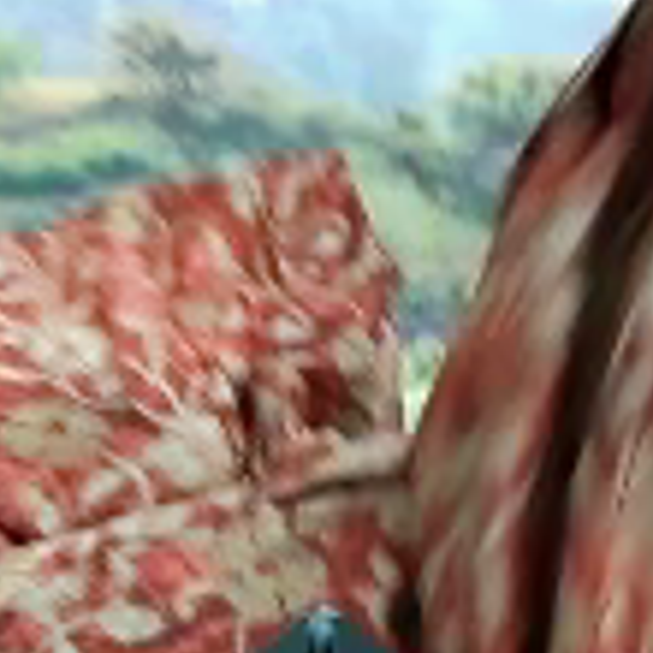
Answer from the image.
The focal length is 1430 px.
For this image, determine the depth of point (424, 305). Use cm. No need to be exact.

around 84 centimeters

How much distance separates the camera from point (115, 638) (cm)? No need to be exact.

around 55 centimeters

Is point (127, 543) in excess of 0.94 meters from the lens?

nope

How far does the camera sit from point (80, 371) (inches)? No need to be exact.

around 26 inches

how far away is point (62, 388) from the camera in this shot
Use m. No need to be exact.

around 0.65 meters

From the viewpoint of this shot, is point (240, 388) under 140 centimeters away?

yep

